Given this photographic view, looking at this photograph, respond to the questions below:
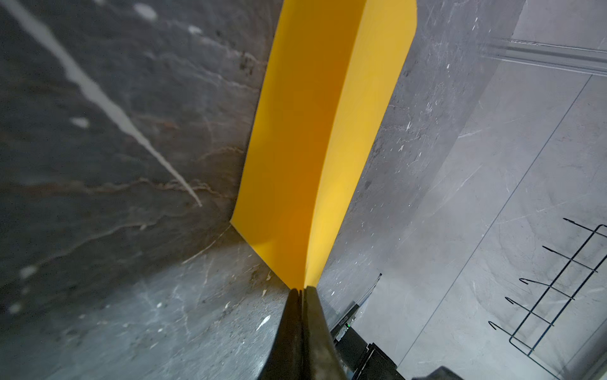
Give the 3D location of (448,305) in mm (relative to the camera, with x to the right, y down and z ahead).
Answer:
(443, 356, 641)

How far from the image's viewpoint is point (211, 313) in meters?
0.106

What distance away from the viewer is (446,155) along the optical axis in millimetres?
595

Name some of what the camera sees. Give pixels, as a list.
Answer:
- paper (312, 132)

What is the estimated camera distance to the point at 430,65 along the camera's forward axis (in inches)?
7.04

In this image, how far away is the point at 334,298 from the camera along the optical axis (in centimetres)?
32.2

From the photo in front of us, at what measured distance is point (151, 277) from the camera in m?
0.072

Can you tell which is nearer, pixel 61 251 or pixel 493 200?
pixel 61 251

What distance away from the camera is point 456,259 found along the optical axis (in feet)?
2.097

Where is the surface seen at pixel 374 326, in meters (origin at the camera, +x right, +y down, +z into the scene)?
(0.260, 0.490, 0.762)

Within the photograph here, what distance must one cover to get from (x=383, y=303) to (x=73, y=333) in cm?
85.6

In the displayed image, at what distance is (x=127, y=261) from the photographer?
63mm

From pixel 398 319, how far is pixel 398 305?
43 mm

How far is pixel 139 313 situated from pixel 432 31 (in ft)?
0.724

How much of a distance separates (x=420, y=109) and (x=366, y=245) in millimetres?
194

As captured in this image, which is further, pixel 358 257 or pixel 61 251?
pixel 358 257

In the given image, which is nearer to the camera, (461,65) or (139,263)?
(139,263)

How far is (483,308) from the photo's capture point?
59.6cm
